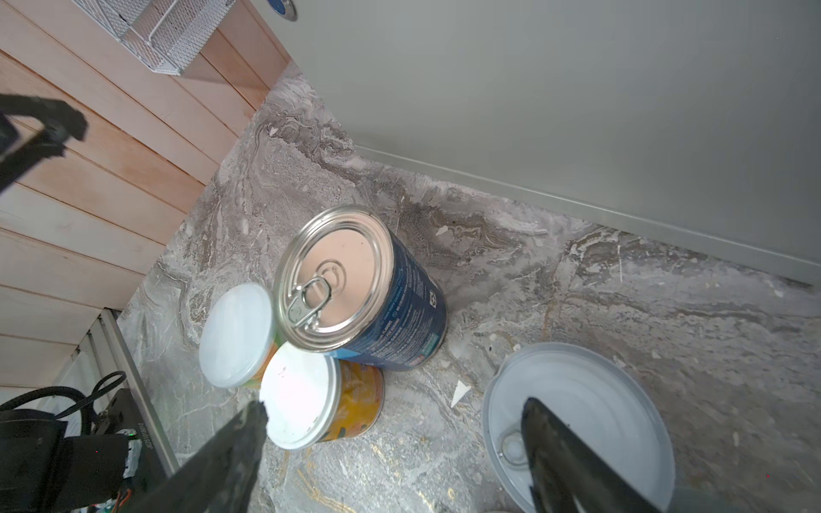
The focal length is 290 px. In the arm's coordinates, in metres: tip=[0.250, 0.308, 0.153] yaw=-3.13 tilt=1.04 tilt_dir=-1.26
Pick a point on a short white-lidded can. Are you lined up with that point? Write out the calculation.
Short white-lidded can: pixel (577, 422)
Going straight down, the gripper lands at: (476, 415)
Offset right in the picture ≈ 0.059 m
Offset up in the picture ≈ -0.003 m
Picture right, in the arm's axes = (cos(yaw), sin(yaw)) = (cos(-3.13), sin(-3.13)) = (-1.000, -0.012)
Picture up, in the arm's axes = (-sin(yaw), cos(yaw)) = (0.012, -1.000)
Move = offset right × picture right + offset up × picture up = 0.059 × (-1.000, -0.012) + (-0.003) × (0.012, -1.000) = (-0.059, 0.002) m
Target = tip + move = (0.250, 0.308) + (-0.059, 0.002) = (0.191, 0.310) m
Length of the move = √((-0.059)² + 0.002²) = 0.059 m
Lined up (within 0.02 m)? 0.059 ≥ 0.02, so no
